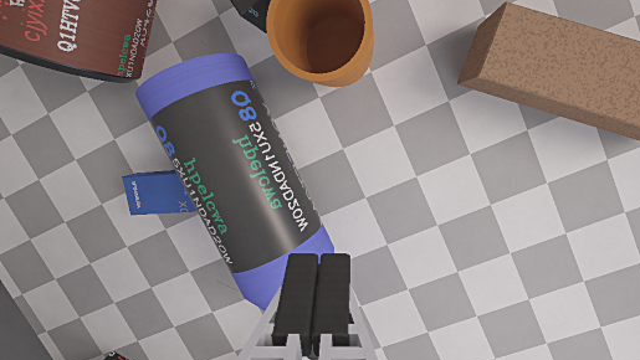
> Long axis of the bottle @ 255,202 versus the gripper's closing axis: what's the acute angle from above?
66 degrees
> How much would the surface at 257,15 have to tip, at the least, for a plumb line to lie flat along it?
0 degrees
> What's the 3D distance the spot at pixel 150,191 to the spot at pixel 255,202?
9.9 centimetres
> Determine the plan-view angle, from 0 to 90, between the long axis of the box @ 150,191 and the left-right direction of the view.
6 degrees
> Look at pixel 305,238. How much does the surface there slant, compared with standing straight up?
35 degrees
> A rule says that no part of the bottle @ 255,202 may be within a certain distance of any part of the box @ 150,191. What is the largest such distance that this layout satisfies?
1.0 centimetres
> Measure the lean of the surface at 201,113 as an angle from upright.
71 degrees
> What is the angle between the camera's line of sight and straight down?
16 degrees
